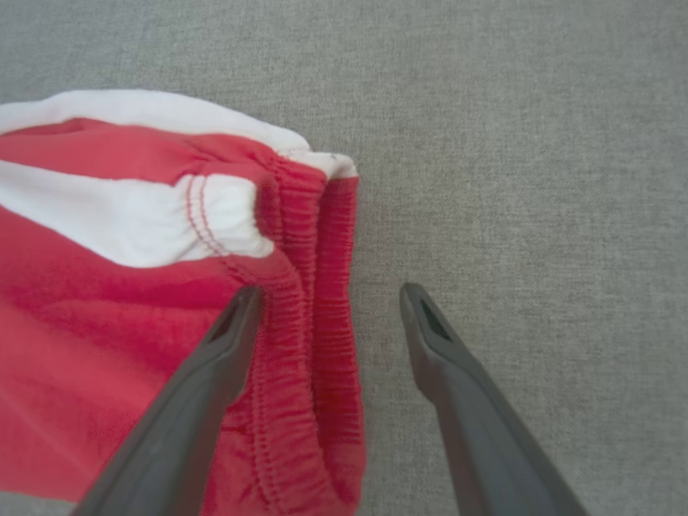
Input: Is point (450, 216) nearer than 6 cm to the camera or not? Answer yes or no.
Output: No.
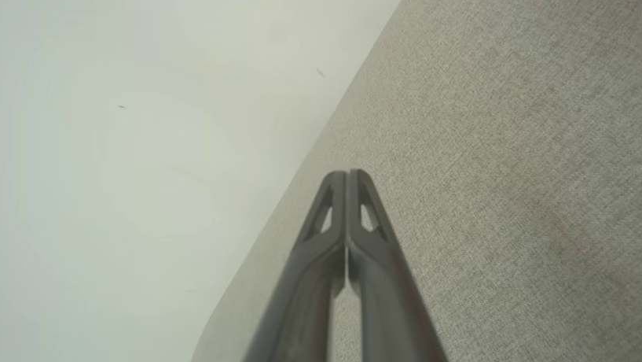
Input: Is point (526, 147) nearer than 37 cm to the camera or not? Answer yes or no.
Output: Yes.
